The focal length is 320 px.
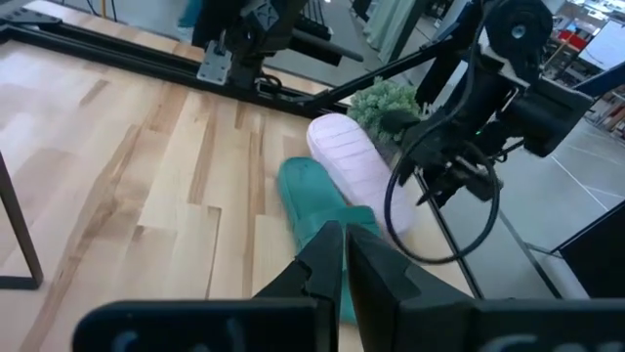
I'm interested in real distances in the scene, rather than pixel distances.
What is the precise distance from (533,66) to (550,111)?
0.176 feet

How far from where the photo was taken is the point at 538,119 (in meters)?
0.35

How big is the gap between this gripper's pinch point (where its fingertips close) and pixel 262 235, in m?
0.30

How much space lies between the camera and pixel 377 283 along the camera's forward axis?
0.07m

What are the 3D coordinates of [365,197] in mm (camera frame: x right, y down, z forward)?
(70, 24, 441)

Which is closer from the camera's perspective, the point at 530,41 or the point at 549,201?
the point at 530,41

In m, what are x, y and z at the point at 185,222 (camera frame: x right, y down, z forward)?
(-0.154, 0.050, 0.371)

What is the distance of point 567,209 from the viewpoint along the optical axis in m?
2.66

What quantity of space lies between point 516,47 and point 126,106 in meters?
0.53

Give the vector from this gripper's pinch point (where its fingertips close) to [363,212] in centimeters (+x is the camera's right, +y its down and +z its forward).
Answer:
(5.1, 2.3, 29.1)

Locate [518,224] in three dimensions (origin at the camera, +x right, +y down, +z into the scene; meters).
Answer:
(1.414, 0.312, 2.193)

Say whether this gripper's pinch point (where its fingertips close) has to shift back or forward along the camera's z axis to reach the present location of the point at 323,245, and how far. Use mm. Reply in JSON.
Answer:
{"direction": "back", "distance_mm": 26}

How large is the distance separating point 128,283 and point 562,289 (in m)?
2.29

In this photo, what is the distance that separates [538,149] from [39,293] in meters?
0.52

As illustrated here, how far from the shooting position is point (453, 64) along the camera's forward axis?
0.57 meters

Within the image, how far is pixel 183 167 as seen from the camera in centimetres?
43.5

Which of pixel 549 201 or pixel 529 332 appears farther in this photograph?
pixel 549 201

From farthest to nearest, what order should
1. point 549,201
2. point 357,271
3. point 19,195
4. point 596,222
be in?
point 549,201
point 596,222
point 19,195
point 357,271

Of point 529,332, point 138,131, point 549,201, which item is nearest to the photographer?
point 529,332

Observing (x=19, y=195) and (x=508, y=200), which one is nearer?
(x=19, y=195)

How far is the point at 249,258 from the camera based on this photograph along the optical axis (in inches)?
14.39

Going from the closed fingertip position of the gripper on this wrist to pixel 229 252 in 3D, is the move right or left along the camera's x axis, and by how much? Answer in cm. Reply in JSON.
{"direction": "left", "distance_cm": 10.8}

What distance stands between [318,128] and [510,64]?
26.1cm

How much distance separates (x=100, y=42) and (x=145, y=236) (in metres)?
0.45

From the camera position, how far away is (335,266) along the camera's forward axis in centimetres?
7.2

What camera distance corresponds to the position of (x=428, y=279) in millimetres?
66

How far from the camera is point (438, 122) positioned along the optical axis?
1.288 ft
